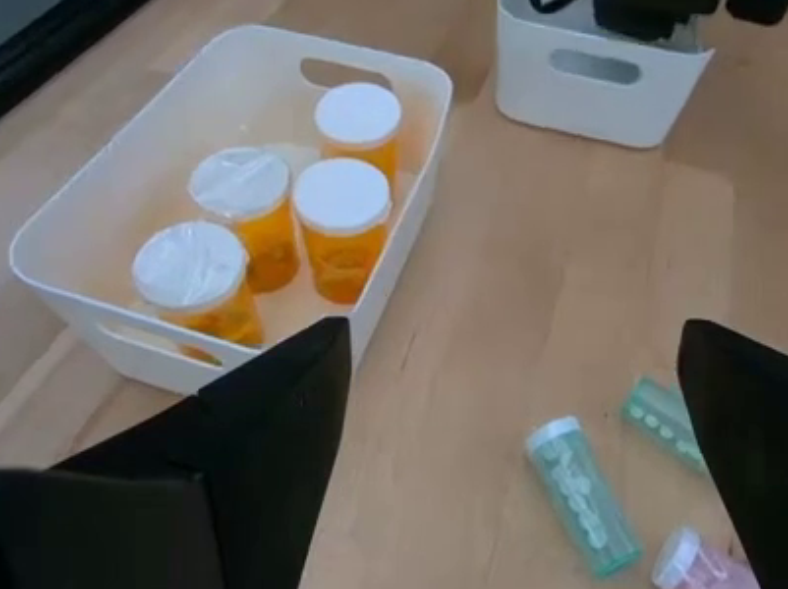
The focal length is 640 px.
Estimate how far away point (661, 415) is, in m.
0.298
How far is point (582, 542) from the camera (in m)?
0.259
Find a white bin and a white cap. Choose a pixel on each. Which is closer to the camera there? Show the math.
White bin: pixel (600, 85), depth ≈ 40.7 cm
White cap: pixel (189, 262), depth ≈ 26.2 cm
Compare the depths: 26.2 < 40.7
Closer to the camera: white cap
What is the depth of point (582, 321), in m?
0.345
